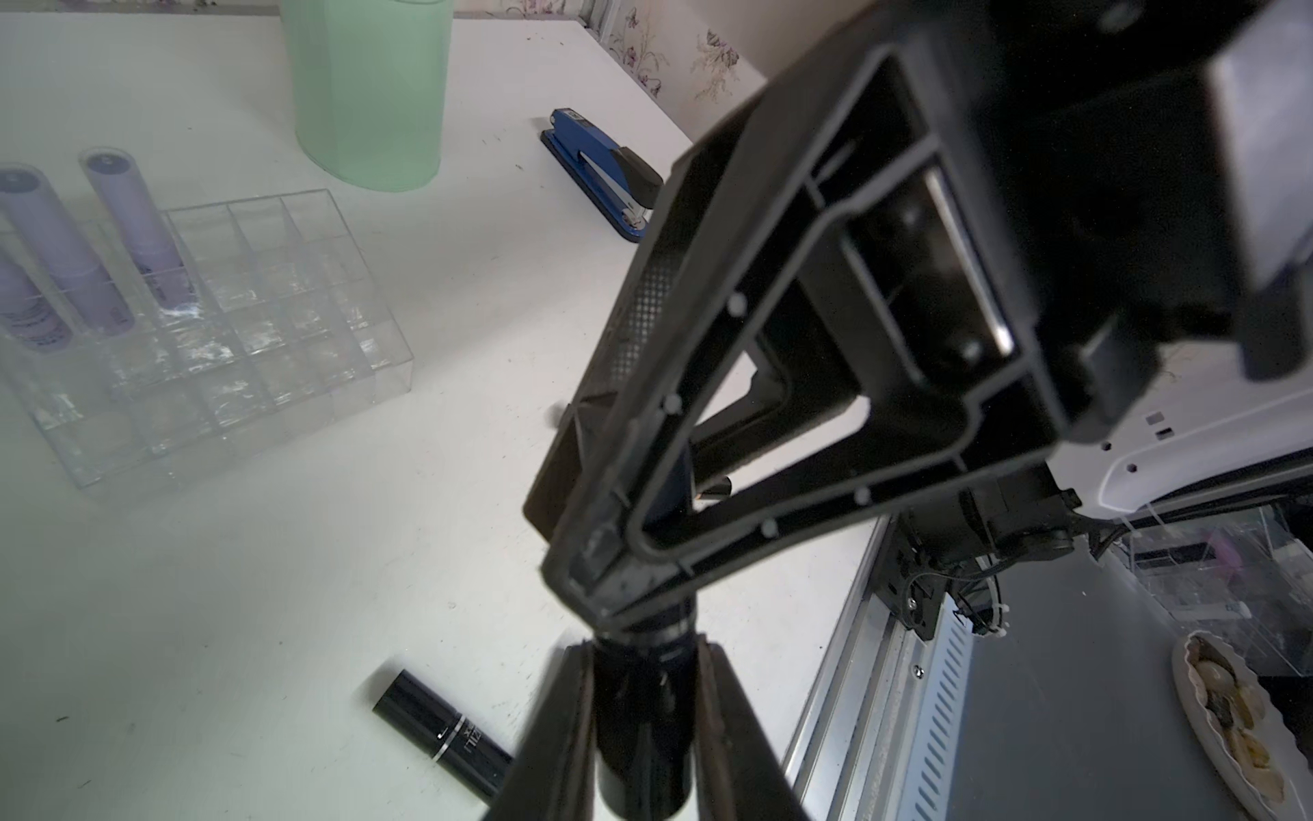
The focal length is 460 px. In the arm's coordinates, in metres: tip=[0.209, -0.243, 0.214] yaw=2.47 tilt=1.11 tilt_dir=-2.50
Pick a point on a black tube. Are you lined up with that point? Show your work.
Black tube: at (444, 733)
Spot straight below the gripper: (648, 665)
Offset right in the image ≈ -0.013 m
Offset up in the image ≈ -0.013 m
Image right, in the arm's axes = (cos(yaw), sin(yaw)) = (cos(2.47), sin(2.47)) = (-0.783, 0.622)
Image up, in the arm's axes = (-sin(yaw), cos(yaw)) = (-0.622, -0.783)
Move = offset right · image right + offset up · image up = -0.013 · (-0.783, 0.622) + (-0.013) · (-0.622, -0.783) = (0.018, 0.002) m
Target = tip + move = (0.209, -0.243) + (0.018, 0.002) = (0.227, -0.241) m
Length of the move = √(0.018² + 0.002²) = 0.018 m
Lined up (within 0.02 m)? 0.018 < 0.02, so yes
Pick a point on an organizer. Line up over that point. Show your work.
Organizer: at (230, 374)
Spot straight below the gripper: (648, 665)
Offset right in the image ≈ -0.166 m
Offset up in the image ≈ 0.149 m
Image right, in the arm's axes = (cos(yaw), sin(yaw)) = (cos(2.47), sin(2.47)) = (-0.783, 0.622)
Image up, in the arm's axes = (-sin(yaw), cos(yaw)) = (-0.622, -0.783)
Move = offset right · image right + offset up · image up = -0.166 · (-0.783, 0.622) + 0.149 · (-0.622, -0.783) = (0.037, -0.220) m
Target = tip + move = (0.209, -0.243) + (0.037, -0.220) = (0.246, -0.463) m
Length of the move = √(0.037² + (-0.220)²) = 0.223 m
Lined up to begin with (within 0.02 m)? 0.223 ≥ 0.02, so no
